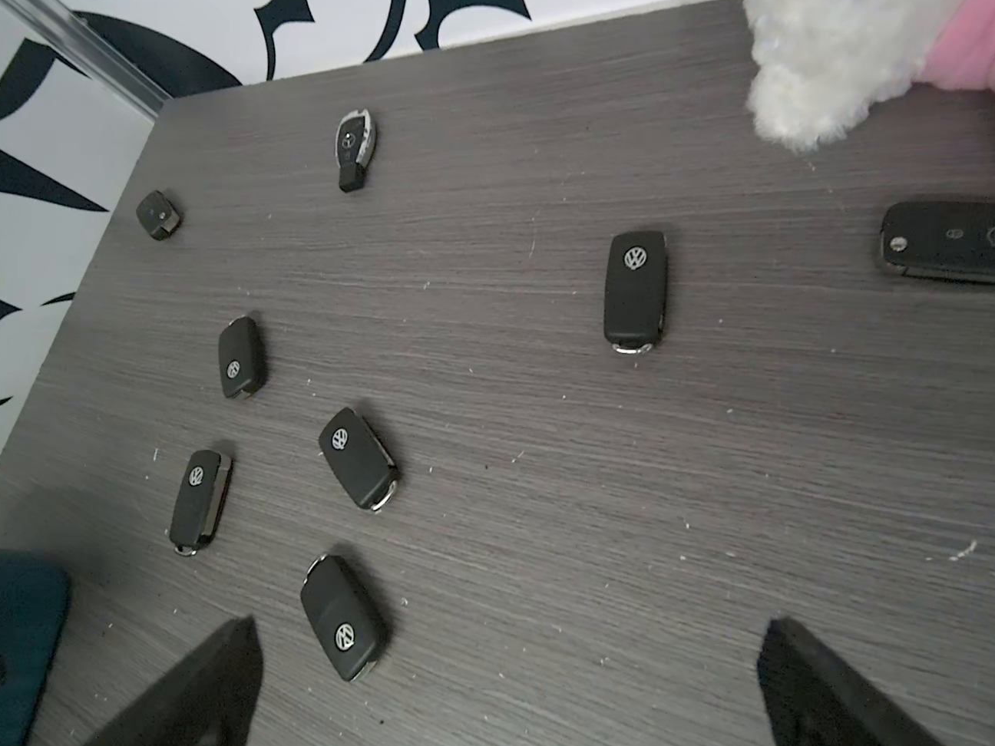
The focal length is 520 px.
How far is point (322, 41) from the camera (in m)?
0.533
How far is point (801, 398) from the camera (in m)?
0.257
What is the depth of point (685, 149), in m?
0.335
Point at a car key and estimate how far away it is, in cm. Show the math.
Location: (954, 241)
Endpoints: (976, 281), (978, 202)
Size in the image = √((978 − 976)² + (281 − 202)²) = 79 px
Physical size ≈ 3.6 cm
Distance = focal length × physical size / size in the image = 520 × 3.6 / 79 = 23.7 cm
